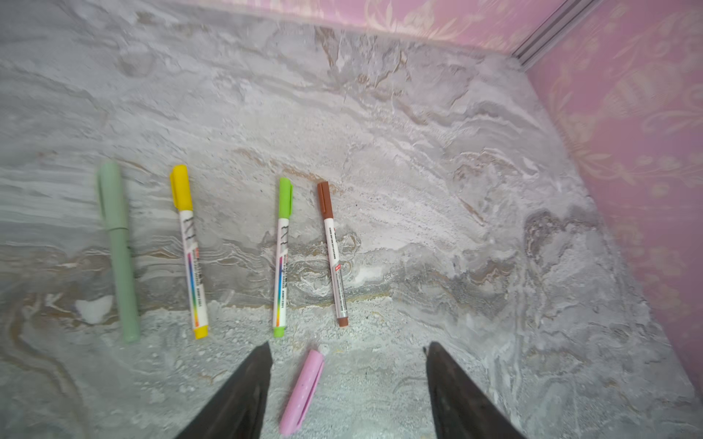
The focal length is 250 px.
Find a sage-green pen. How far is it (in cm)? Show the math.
Location: (111, 192)
Edges: (105, 161), (137, 340)
Span in pixels = √((137 − 105)² + (340 − 161)²) = 182 px
True span ≈ 13.8 cm
Distance from the camera = focal length × true span / span in pixels = 250 × 13.8 / 182 = 19.0 cm
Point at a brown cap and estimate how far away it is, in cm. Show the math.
Location: (323, 186)
Edges: (322, 182), (327, 218)
Span in pixels = √((327 − 322)² + (218 − 182)²) = 36 px
True span ≈ 3.9 cm
Distance from the camera = focal length × true span / span in pixels = 250 × 3.9 / 36 = 27.1 cm
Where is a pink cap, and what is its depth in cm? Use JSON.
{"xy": [298, 403], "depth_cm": 19.8}
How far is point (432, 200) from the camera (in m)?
0.332
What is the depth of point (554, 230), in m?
0.401
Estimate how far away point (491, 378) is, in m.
0.276
